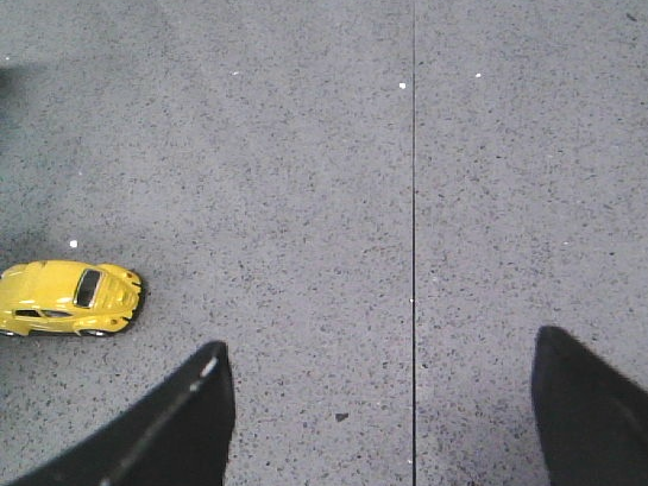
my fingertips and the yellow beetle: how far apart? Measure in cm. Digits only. 33.1
